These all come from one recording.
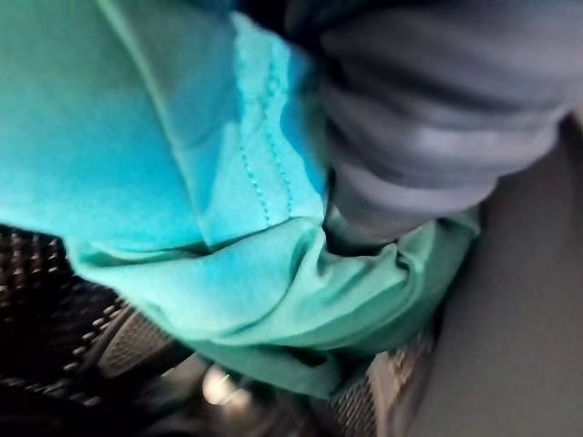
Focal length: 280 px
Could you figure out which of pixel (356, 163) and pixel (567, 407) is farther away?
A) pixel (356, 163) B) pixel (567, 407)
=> B
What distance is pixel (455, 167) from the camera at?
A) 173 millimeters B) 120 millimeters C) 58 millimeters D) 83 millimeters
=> C
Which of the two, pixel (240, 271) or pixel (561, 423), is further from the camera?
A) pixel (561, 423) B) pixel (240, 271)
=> A
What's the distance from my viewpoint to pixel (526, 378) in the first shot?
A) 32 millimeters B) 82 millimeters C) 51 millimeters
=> B
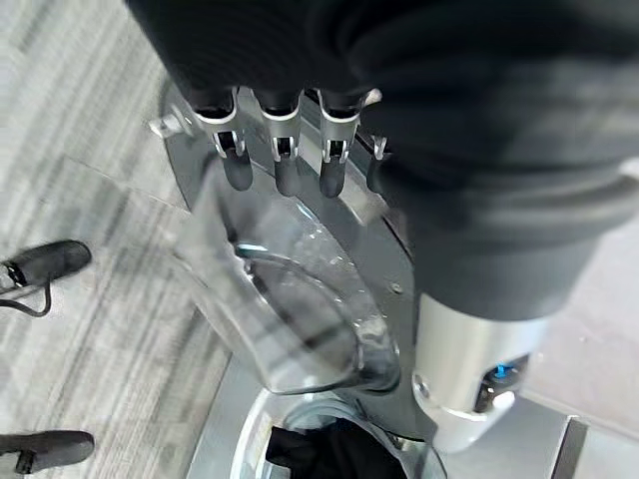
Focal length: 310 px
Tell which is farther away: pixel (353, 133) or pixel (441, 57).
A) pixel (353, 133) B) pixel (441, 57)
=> A
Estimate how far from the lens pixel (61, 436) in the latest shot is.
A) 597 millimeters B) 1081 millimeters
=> A
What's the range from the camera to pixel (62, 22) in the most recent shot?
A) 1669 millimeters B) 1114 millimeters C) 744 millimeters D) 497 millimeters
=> D
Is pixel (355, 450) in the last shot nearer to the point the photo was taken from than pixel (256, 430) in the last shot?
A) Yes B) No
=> A
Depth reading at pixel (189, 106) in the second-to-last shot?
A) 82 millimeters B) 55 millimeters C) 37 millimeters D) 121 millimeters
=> B
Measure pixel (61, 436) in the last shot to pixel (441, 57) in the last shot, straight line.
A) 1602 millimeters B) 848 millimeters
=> B
